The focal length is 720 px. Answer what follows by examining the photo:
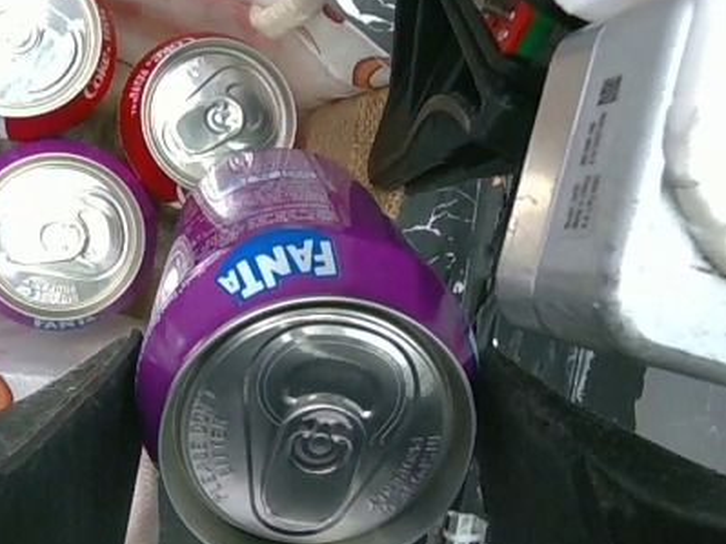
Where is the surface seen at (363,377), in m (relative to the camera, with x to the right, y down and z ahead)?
(0.000, 0.017, 0.117)

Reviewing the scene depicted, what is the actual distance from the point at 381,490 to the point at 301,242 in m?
0.046

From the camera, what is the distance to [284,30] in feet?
0.752

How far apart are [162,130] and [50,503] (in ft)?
0.554

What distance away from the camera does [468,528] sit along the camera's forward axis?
17.18 inches

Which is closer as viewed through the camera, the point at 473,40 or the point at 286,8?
the point at 473,40

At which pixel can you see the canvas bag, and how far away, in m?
(335, 124), 0.263 m

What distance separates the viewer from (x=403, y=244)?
130mm

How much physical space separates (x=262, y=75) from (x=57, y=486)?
18.3 centimetres

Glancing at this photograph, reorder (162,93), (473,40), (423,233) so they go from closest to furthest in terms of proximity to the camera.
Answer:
(473,40)
(162,93)
(423,233)

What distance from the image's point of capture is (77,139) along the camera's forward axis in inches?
9.77

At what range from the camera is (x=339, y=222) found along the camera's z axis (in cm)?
12.9

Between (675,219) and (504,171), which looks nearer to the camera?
(675,219)

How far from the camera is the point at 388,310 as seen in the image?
115mm

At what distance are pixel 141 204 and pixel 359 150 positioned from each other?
0.252 feet

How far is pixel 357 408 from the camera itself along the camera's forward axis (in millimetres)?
118

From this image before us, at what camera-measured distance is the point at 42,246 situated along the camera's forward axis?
223 mm

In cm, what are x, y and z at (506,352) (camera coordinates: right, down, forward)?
(8.6, 4.8, 43.8)

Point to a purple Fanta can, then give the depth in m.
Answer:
(313,393), 0.116 m
